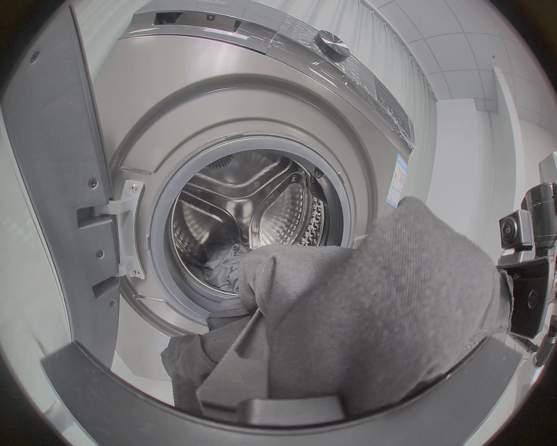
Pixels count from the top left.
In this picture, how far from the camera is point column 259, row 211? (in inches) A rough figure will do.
Roughly 19 inches.
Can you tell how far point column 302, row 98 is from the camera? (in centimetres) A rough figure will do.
16 centimetres, roughly.
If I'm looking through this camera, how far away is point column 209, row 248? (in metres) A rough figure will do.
Point column 209, row 248 sits about 0.43 metres away.
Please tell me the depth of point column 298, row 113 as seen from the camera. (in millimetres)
Roughly 168 millimetres.
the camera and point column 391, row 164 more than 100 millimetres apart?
Yes.
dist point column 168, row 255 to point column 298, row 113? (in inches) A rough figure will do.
It's about 10 inches.
